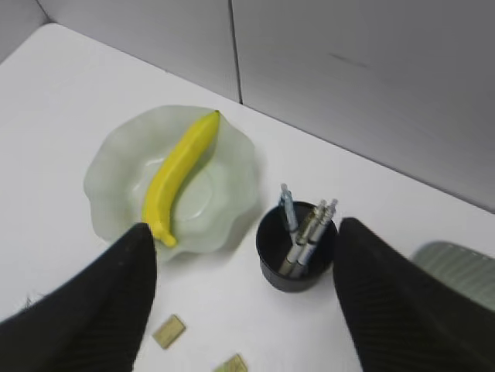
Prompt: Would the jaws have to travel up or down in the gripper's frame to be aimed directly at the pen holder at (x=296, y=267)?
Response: down

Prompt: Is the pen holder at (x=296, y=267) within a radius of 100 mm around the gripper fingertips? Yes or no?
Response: no

